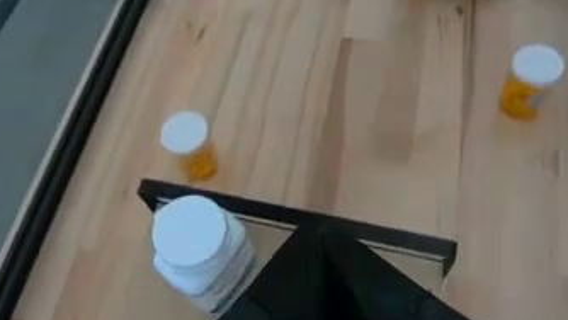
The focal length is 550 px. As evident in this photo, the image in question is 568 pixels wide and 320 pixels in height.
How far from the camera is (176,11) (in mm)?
670

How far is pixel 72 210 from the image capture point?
0.555 m

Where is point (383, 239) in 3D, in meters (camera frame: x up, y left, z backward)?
(-0.046, -0.058, -0.324)

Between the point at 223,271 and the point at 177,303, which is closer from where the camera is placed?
the point at 223,271

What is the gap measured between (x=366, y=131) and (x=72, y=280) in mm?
323

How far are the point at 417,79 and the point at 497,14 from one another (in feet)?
0.424

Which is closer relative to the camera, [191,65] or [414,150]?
[414,150]

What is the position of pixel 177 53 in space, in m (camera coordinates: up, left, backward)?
(0.123, 0.124, -0.639)

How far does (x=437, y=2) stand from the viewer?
25.22 inches

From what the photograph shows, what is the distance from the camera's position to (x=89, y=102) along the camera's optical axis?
0.601 meters

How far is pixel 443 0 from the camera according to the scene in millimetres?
641

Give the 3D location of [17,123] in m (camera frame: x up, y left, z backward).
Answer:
(0.109, 0.800, -1.636)

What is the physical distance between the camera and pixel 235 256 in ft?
0.996

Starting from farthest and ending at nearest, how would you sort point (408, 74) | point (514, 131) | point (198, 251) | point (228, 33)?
point (228, 33) > point (408, 74) > point (514, 131) > point (198, 251)

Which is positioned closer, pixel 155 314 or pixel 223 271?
pixel 223 271

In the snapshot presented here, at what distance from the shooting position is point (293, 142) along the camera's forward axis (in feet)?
1.869

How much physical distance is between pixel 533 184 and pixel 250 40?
34.0 centimetres

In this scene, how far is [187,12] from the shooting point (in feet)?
2.194

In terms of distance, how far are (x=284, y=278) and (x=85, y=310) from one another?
18.80 inches

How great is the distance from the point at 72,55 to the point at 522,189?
155.9cm

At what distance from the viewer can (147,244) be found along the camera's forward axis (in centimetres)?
53.1

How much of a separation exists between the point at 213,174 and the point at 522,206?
299 mm

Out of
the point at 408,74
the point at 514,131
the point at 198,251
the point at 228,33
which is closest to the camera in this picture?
the point at 198,251
